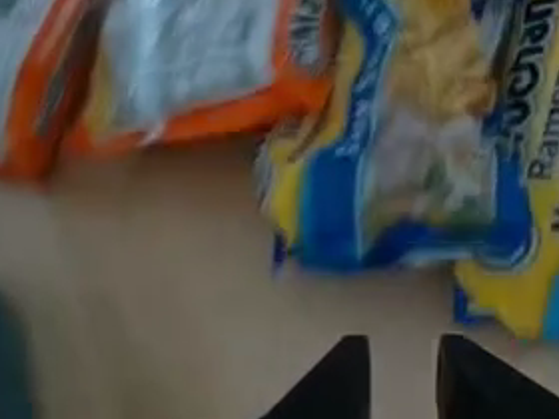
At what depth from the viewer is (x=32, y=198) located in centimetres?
30.4

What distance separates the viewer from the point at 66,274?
28.4 centimetres

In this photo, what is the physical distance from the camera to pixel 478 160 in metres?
0.184

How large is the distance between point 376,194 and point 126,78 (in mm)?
110

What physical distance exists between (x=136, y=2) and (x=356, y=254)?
0.126 m

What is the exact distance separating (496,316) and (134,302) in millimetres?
144

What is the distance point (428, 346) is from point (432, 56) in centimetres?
9.8

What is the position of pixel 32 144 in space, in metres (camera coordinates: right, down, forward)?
(-0.102, -0.027, 0.287)

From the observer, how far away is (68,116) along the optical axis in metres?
0.293

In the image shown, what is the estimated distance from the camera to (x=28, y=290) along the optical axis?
0.287 m

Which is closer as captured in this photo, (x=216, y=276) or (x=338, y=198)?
(x=338, y=198)

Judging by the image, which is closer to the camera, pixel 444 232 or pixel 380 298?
pixel 444 232

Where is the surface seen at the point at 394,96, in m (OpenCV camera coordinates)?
(0.035, -0.034, 0.198)

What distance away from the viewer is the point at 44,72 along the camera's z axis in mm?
279

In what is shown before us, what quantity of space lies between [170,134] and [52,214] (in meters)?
0.086

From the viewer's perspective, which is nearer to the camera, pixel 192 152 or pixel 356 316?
pixel 356 316

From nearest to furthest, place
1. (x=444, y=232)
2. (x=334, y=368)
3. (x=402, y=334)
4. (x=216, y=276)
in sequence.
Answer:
(x=334, y=368), (x=444, y=232), (x=402, y=334), (x=216, y=276)

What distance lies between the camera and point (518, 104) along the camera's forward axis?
0.638ft

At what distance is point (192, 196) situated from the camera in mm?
276

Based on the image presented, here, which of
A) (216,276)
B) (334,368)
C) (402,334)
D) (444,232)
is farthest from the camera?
(216,276)

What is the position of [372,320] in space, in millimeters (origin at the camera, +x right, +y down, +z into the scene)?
(34, 40, 232)

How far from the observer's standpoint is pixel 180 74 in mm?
238

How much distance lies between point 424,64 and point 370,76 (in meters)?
0.018
